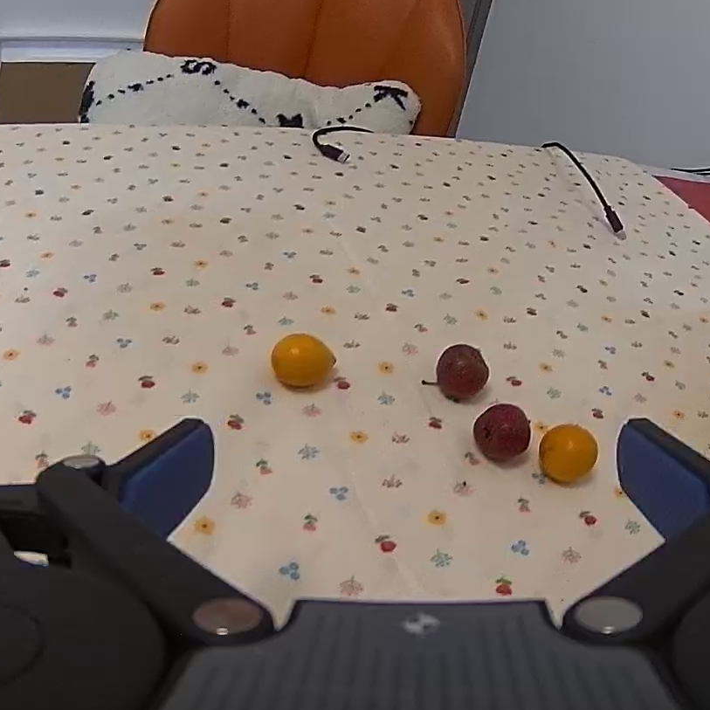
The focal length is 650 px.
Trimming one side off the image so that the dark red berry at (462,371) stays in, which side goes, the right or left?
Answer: left
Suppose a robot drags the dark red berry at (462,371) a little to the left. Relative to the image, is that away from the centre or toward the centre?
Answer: toward the centre
